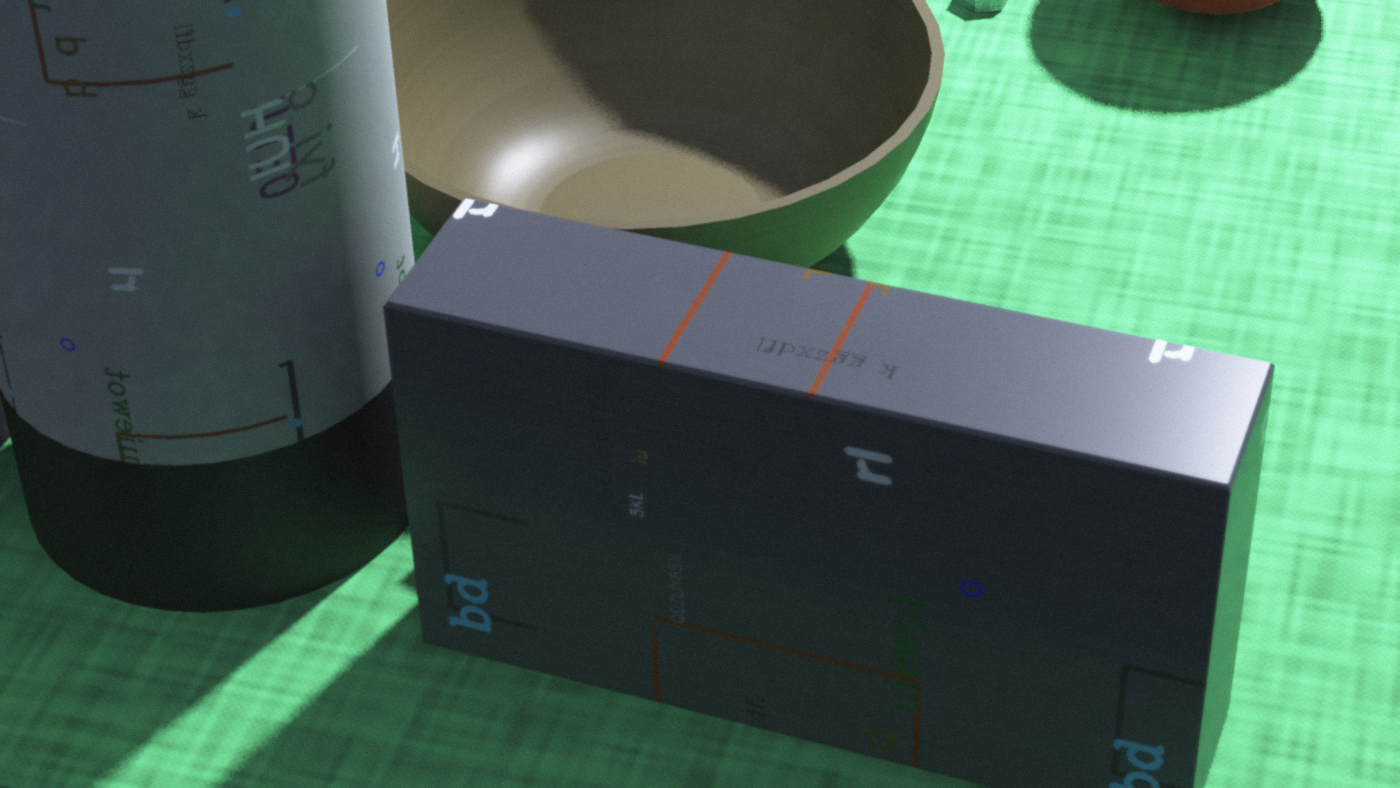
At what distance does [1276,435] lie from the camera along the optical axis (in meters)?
0.618

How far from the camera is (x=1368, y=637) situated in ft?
1.867

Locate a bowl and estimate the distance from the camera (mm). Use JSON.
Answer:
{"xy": [667, 113], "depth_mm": 708}

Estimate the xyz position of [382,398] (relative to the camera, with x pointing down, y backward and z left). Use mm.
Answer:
(1, -575, 64)

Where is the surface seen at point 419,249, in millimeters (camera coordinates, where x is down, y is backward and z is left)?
(-35, -679, 67)

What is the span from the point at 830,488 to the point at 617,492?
4.4 cm

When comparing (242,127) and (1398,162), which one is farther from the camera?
(1398,162)

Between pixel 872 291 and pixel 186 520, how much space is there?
14.9cm

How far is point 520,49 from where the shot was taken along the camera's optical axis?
2.305 feet

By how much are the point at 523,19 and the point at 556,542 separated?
20.3 cm

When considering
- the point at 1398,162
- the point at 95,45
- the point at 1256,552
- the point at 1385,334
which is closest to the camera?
the point at 95,45

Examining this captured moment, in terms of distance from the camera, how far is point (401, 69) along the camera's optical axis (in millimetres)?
675

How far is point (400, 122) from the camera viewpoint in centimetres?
66.9

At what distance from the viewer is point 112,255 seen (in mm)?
525

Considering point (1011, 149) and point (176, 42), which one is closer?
point (176, 42)

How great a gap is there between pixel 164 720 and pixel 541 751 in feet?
0.248

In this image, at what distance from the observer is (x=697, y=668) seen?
0.548m

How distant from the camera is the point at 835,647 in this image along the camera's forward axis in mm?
531
